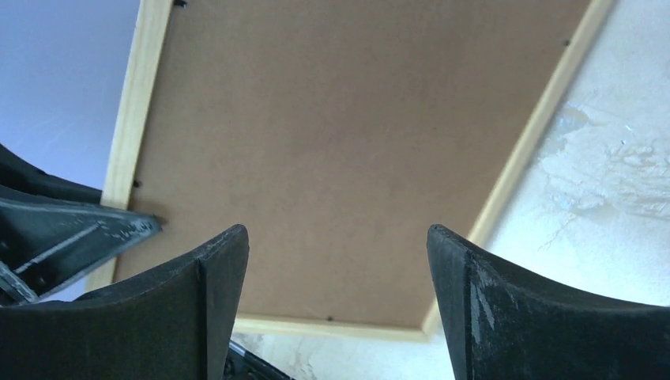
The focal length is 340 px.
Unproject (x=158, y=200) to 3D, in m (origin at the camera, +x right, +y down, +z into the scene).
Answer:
(-0.128, 0.003, 0.239)

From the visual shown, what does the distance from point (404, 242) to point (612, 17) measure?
0.909 feet

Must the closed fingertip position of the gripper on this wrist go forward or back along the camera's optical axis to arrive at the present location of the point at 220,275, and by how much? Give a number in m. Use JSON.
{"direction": "back", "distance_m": 0.036}

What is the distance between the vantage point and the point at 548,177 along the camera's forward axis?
33.9 cm

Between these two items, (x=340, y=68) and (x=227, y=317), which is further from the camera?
(x=340, y=68)

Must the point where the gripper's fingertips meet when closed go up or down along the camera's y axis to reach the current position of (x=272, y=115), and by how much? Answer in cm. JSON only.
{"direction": "up", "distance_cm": 7.2}

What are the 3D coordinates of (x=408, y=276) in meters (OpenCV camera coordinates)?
(0.069, 0.084, 0.358)

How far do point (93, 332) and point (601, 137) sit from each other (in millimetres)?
391

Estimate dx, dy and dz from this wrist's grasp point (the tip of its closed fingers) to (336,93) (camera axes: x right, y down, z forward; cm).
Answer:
(-0.2, -9.0, 10.3)

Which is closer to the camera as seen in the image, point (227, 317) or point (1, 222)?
point (227, 317)

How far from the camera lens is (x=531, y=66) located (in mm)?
306

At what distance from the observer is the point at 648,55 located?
0.966 ft

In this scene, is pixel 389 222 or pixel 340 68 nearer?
pixel 340 68

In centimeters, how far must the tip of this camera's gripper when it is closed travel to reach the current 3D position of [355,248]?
17.2

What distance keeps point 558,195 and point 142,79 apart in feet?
1.199

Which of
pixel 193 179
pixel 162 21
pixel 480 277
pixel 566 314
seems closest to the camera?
pixel 566 314

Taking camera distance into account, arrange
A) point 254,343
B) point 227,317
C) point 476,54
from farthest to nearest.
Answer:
point 254,343, point 476,54, point 227,317

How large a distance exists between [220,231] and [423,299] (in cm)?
23.5

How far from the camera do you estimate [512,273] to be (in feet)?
0.295

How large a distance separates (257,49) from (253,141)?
61 millimetres

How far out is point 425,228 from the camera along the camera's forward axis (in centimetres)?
33.9

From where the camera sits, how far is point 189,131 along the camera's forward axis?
0.227 meters

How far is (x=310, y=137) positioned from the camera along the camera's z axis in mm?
259

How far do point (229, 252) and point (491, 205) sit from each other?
1.008 feet

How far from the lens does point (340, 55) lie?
242mm

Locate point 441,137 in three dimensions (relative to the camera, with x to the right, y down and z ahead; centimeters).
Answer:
(8.8, -5.2, 30.2)

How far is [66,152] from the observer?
538 millimetres
